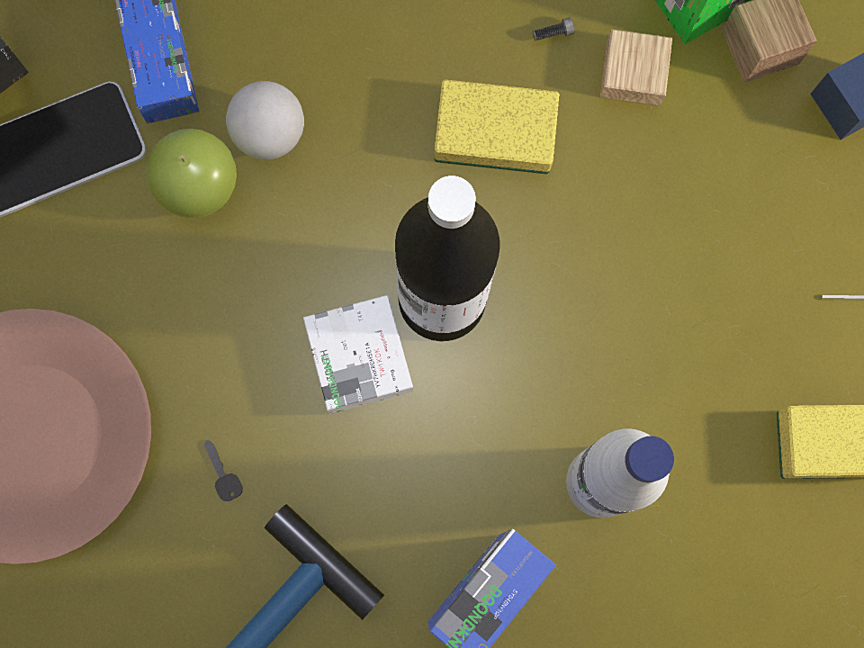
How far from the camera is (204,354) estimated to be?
1089 millimetres

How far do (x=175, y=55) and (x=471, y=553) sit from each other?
0.494m

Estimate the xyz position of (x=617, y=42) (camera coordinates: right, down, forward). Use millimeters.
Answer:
(163, -247, 1118)

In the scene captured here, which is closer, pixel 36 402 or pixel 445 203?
pixel 445 203

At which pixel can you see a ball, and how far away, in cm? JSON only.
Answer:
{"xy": [265, 120], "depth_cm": 106.2}

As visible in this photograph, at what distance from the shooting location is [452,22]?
114.9 cm

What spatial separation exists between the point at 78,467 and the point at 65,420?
0.042 meters

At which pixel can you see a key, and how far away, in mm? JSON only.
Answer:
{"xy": [224, 479], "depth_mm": 1066}

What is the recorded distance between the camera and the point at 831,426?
104.7 centimetres

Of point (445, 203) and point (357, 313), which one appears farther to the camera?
point (357, 313)

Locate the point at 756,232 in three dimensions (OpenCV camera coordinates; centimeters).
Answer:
(28.5, -8.0, 111.6)

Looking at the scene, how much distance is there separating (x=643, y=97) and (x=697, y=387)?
0.851 ft

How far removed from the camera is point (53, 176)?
110.8cm

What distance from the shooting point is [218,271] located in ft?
3.618

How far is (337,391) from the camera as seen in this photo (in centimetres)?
105.5

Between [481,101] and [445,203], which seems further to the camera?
[481,101]

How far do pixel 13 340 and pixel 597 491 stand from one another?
50.9cm

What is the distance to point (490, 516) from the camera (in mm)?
1066

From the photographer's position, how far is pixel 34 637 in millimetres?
1042
